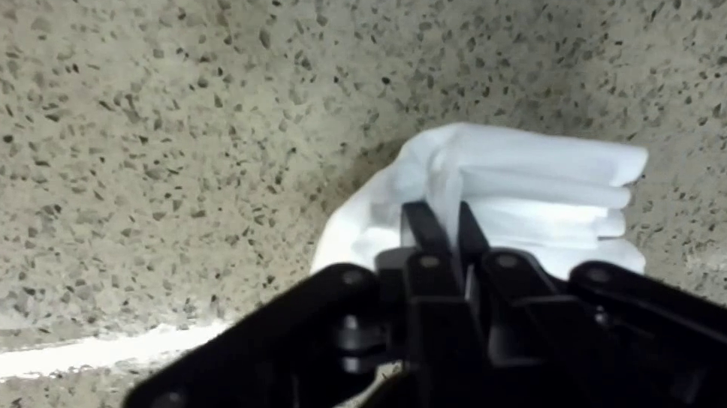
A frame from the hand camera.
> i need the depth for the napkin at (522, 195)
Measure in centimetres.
17.1 centimetres.
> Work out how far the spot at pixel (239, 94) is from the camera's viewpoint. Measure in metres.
0.183 metres.
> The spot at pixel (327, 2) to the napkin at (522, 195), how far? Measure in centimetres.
8.9 centimetres.
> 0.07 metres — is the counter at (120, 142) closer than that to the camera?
No.
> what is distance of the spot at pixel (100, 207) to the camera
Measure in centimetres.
18.1 centimetres.
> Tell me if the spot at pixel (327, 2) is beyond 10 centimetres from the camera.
Yes.
